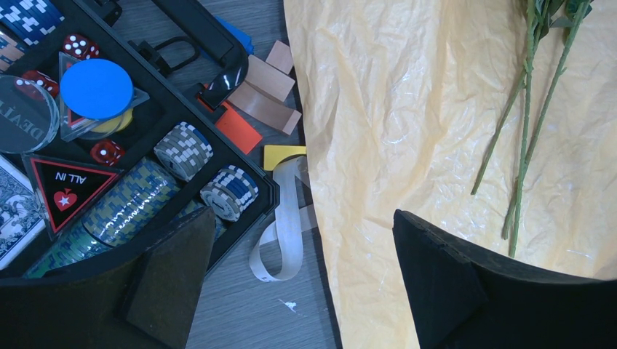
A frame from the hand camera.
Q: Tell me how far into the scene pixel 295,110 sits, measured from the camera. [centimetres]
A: 30.5 centimetres
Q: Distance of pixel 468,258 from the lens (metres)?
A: 0.085 metres
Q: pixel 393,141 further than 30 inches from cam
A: no
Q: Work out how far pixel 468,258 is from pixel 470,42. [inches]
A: 13.8 inches
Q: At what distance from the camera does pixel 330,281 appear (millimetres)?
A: 318 millimetres
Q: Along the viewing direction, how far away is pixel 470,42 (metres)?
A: 0.355 metres
